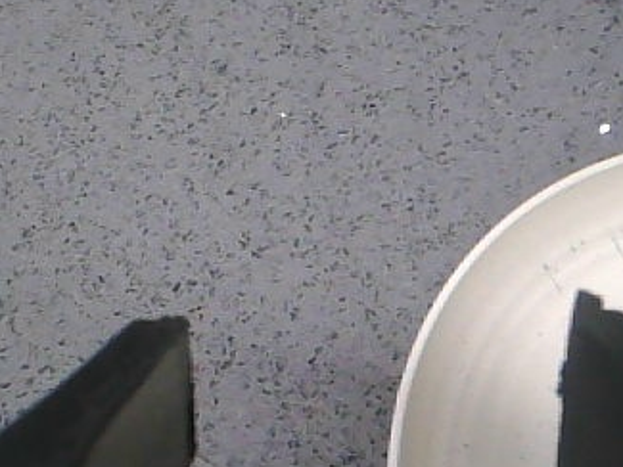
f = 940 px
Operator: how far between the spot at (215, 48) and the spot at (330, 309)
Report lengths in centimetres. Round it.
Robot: The direct distance between the spot at (215, 48) and the spot at (330, 309) works out to 12 centimetres.
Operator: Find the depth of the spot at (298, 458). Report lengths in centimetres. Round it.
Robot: The spot at (298, 458) has a depth from the camera of 29 centimetres.
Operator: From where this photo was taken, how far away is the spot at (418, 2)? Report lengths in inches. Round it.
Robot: The camera sees the spot at (418, 2) at a depth of 14 inches.
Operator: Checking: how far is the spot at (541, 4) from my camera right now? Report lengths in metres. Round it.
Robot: The estimated depth of the spot at (541, 4) from the camera is 0.34 metres.
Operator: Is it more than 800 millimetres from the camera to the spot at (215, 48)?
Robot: No
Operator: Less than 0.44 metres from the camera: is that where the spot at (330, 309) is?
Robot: Yes
